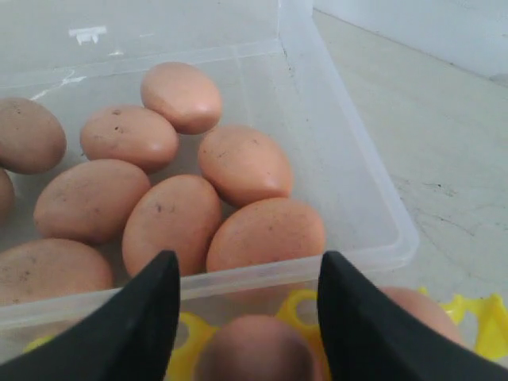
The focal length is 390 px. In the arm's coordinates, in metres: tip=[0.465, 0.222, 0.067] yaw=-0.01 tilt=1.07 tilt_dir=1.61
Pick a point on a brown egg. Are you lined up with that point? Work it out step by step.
Brown egg: pixel (178, 91)
Going straight down, the gripper lands at: (261, 354)
Error right in the picture: about -0.045 m
Error up in the picture: about 0.139 m
Picture right, in the arm's axes = (cos(yaw), sin(yaw)) = (cos(-0.01), sin(-0.01)) = (1.000, -0.010)
Picture up, in the arm's axes = (-sin(yaw), cos(yaw)) = (0.010, 1.000)
Move = error right * picture right + error up * picture up = -0.045 * (1.000, -0.010) + 0.139 * (0.010, 1.000) = (-0.044, 0.139) m
Target = tip + move = (0.465, 0.222) + (-0.044, 0.139) = (0.421, 0.361) m
Distance to move = sqrt((-0.044)^2 + 0.139^2) = 0.146 m
Lined up (within 0.02 m)? 0.146 >= 0.02, so no
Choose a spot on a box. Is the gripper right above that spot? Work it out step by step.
Box: pixel (78, 59)
Going straight down, the gripper lands at: (261, 354)
Error right in the picture: about -0.145 m
Error up in the picture: about 0.227 m
Picture right, in the arm's axes = (cos(yaw), sin(yaw)) = (cos(-0.01), sin(-0.01)) = (1.000, -0.010)
Picture up, in the arm's axes = (-sin(yaw), cos(yaw)) = (0.010, 1.000)
Move = error right * picture right + error up * picture up = -0.145 * (1.000, -0.010) + 0.227 * (0.010, 1.000) = (-0.143, 0.228) m
Target = tip + move = (0.465, 0.222) + (-0.143, 0.228) = (0.322, 0.450) m
Distance to move = sqrt((-0.143)^2 + 0.228^2) = 0.269 m
Lined up (within 0.02 m)? 0.269 >= 0.02, so no
